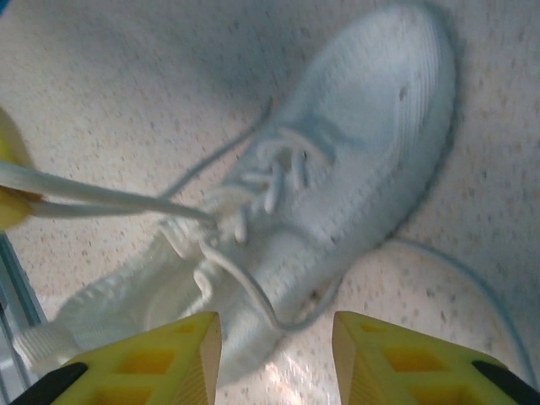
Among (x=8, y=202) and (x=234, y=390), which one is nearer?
(x=8, y=202)

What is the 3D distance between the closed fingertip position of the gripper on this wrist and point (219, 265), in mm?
53

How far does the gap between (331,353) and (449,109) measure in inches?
5.48

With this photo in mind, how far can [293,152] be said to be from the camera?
15.9 cm

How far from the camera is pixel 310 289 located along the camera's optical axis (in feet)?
0.555

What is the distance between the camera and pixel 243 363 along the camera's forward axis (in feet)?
0.587

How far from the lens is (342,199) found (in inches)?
6.28

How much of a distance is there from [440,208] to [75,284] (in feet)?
0.932

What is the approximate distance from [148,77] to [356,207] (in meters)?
0.231

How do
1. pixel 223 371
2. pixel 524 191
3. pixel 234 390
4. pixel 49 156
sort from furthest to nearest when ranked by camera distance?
1. pixel 49 156
2. pixel 234 390
3. pixel 223 371
4. pixel 524 191

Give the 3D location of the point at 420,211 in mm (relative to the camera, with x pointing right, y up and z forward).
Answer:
(78, -3, 173)

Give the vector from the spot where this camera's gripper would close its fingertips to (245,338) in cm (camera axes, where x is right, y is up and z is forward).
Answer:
(-1.5, -3.3, 7.4)

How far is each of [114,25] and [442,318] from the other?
380 millimetres

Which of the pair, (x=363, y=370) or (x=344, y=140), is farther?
(x=344, y=140)

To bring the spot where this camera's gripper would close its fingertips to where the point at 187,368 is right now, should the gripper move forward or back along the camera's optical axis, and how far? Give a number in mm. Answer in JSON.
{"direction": "back", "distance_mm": 29}

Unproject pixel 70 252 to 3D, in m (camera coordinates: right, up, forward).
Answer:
(-0.178, -0.042, 0.291)

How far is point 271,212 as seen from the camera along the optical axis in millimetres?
153

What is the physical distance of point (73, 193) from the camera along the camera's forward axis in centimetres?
8.5

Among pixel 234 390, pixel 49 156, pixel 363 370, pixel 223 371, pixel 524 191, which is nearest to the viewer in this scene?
pixel 363 370

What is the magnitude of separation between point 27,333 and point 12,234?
0.908 ft

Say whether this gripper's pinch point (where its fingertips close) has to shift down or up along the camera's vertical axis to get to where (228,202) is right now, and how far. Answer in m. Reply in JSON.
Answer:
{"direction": "up", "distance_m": 0.036}

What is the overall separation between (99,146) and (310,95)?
222 mm

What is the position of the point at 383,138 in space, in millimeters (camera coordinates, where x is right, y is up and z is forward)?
(54, 32, 158)

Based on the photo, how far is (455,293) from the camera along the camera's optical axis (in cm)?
15.9

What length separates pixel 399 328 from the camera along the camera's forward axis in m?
0.078

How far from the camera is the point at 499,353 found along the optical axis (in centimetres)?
14.7

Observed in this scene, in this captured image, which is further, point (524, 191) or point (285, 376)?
point (285, 376)
